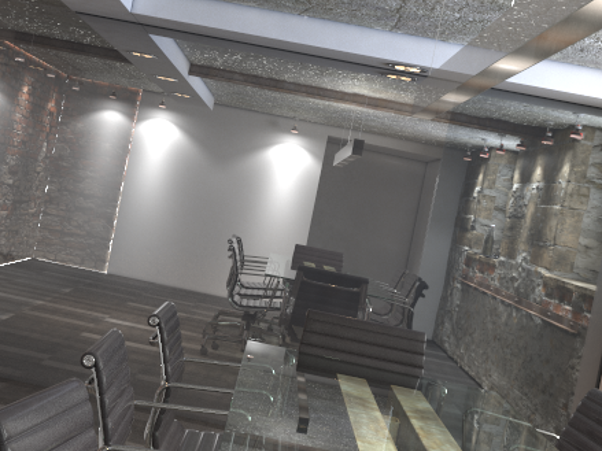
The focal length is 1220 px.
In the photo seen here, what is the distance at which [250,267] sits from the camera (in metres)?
6.46

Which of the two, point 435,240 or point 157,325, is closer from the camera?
point 157,325

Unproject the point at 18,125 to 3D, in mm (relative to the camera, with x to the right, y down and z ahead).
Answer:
(-1519, -539, 6426)

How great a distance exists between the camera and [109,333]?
298cm

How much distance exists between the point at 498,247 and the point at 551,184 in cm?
42

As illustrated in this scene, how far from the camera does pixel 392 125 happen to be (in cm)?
645

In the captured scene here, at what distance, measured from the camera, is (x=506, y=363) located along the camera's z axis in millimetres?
6463

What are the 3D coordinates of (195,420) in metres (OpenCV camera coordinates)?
(-0.56, 1.03, 6.45)

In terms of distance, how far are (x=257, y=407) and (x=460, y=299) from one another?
345 cm

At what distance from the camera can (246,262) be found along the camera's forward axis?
6459 millimetres

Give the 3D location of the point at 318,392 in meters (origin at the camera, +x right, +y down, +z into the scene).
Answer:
(0.05, 0.49, 3.60)

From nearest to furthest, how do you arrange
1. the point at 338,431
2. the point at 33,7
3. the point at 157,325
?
the point at 338,431
the point at 157,325
the point at 33,7

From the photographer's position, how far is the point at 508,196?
21.1 feet

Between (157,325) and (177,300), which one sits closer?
(157,325)

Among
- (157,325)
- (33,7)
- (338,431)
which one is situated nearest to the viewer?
(338,431)

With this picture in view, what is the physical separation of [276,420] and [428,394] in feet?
3.80

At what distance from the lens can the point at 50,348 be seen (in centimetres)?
646

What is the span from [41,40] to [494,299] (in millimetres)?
2749

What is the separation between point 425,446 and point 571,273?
11.6 feet

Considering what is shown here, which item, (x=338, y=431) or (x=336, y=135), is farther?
(x=336, y=135)

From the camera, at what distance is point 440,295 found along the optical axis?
6450 millimetres

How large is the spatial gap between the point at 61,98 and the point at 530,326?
2.73m

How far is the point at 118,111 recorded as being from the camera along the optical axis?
643 cm
